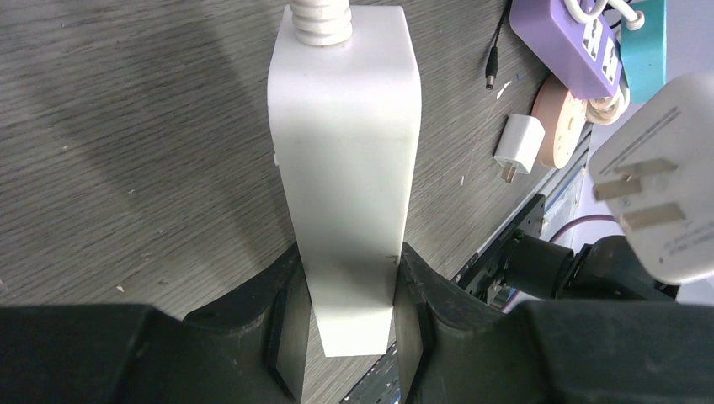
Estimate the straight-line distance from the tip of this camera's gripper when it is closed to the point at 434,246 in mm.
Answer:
167

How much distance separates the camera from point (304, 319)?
0.122 m

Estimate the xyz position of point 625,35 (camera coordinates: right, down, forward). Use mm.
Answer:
(247, -155, 331)

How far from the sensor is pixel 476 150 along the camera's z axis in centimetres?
31.0

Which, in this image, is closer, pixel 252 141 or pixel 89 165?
pixel 89 165

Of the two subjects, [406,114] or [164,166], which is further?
[164,166]

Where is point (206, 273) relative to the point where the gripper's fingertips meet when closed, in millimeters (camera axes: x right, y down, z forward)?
(-63, 12, 8)

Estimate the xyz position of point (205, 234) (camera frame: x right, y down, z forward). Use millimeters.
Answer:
(-63, 13, 152)

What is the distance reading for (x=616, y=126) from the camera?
21.74 inches

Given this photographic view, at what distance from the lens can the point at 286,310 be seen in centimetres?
8.9

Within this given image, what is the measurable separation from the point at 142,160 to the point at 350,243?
8.1 cm

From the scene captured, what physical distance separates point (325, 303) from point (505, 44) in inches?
10.59

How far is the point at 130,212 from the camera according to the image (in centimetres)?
12.9

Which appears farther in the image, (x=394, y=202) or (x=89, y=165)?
(x=89, y=165)

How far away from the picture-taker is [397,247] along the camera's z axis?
10.7 cm

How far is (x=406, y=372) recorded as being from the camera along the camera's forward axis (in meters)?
0.101

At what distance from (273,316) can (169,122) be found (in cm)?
8.9

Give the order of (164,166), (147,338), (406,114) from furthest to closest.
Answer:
1. (164,166)
2. (406,114)
3. (147,338)

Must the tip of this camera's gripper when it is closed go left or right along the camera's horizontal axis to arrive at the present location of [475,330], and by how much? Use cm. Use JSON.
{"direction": "right", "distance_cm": 1.7}

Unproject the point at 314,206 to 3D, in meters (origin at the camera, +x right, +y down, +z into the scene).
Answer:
(-0.011, 0.001, 0.092)

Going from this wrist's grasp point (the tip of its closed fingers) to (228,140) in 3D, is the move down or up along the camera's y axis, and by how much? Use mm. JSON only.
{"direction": "up", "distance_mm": 44}

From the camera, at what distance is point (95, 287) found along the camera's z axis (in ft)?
0.418

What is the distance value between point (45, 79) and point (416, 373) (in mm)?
129

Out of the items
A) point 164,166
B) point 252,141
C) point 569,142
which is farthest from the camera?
point 569,142

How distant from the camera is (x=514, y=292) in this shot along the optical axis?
41.7 cm

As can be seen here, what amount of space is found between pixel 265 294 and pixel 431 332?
0.042 meters
